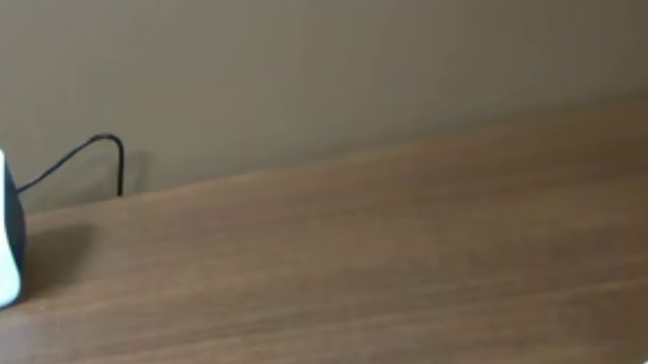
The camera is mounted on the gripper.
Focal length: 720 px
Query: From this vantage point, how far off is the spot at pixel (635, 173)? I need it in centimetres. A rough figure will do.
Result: 52 centimeters
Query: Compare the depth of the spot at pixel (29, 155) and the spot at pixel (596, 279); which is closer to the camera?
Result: the spot at pixel (596, 279)
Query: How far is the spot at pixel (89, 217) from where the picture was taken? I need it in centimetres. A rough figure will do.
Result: 60 centimeters
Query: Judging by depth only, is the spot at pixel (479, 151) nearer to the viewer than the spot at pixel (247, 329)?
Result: nope
